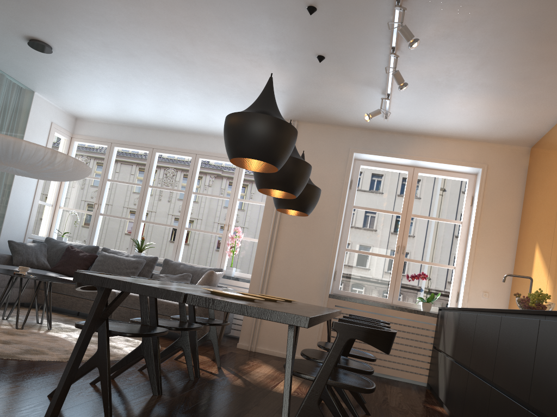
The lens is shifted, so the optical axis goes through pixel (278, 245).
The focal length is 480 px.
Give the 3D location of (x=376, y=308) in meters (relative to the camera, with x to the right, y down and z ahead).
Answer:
(1.10, 0.71, 5.37)

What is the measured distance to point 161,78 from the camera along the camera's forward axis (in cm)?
527

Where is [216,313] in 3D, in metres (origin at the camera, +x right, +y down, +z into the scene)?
(-0.69, 0.77, 5.36)

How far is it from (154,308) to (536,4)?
305cm

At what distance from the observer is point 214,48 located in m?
4.35

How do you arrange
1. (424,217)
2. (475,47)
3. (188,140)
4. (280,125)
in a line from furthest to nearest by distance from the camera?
(188,140), (424,217), (475,47), (280,125)

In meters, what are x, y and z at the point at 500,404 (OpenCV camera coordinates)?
(1.16, 0.84, 2.52)

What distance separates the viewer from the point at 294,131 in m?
2.59

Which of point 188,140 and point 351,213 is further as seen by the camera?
point 188,140

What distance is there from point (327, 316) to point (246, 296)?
1.61ft

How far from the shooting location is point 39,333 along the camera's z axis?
416 centimetres

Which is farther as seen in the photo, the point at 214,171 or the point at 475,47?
the point at 214,171

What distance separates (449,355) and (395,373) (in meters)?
1.20

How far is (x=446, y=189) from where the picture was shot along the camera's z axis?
5221cm

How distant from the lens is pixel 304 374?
2201 millimetres

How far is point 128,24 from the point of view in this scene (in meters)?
4.20

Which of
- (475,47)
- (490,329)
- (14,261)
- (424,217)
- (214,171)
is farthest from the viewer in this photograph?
(214,171)

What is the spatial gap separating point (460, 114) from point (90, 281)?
399 centimetres

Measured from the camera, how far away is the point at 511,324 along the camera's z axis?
2559mm

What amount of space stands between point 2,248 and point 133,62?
10.8 ft

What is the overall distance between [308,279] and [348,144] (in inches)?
65.8

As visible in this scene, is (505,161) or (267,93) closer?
(267,93)

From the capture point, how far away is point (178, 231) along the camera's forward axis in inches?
273
